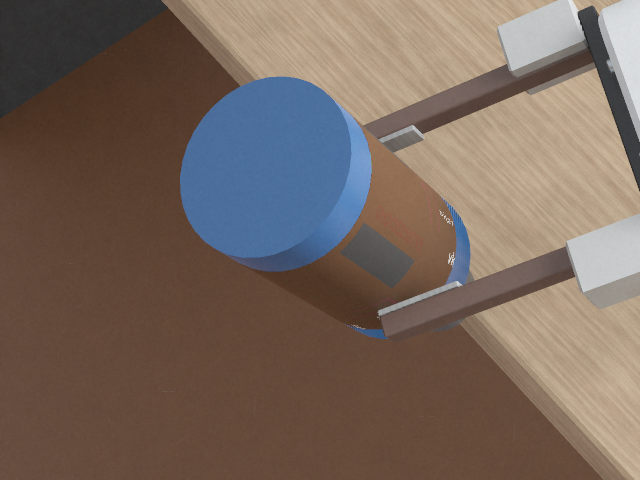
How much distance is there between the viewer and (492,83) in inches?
18.72

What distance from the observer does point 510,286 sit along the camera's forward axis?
1.481ft

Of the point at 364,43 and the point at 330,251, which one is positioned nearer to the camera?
the point at 330,251

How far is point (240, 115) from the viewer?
1.408ft

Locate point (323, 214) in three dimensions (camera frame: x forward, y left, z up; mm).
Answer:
(407, -1, 7)

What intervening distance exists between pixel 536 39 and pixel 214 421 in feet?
3.977

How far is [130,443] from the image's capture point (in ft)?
5.314

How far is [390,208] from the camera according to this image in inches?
17.10

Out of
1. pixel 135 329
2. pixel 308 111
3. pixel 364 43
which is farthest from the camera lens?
pixel 135 329

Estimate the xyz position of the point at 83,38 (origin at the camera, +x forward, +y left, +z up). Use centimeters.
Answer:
(179.4, 30.1, 25.7)

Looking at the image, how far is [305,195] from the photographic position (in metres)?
0.411

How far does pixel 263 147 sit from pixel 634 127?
11.9 centimetres

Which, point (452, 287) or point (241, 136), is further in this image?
point (452, 287)

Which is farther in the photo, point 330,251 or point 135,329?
point 135,329

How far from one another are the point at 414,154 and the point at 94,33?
1141mm

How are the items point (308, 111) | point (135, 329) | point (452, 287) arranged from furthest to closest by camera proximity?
1. point (135, 329)
2. point (452, 287)
3. point (308, 111)

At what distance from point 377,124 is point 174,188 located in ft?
4.219

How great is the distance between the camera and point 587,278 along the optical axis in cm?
43.5

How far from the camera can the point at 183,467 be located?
160.8 centimetres

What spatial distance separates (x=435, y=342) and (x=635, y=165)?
1240 millimetres

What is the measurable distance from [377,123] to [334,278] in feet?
0.253

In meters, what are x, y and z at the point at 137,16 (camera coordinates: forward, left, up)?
(1.839, 0.238, 0.292)

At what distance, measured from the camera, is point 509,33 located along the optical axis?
0.472 meters
